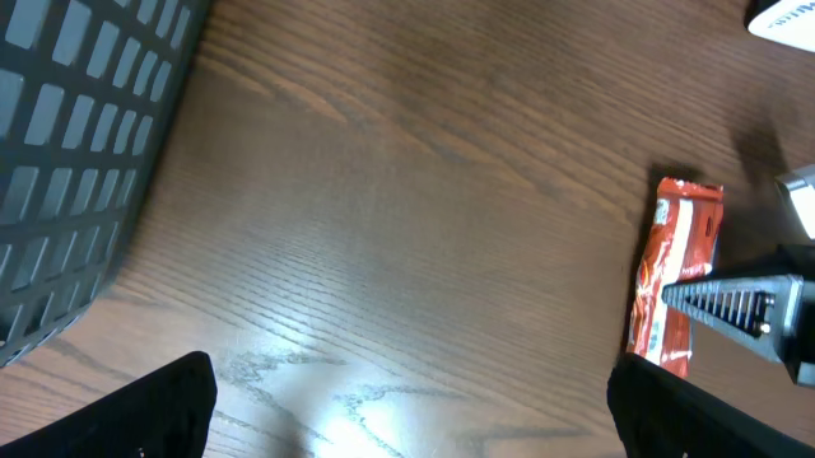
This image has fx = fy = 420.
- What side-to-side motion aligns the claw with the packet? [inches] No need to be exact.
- 8 in right
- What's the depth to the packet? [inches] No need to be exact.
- around 13 in
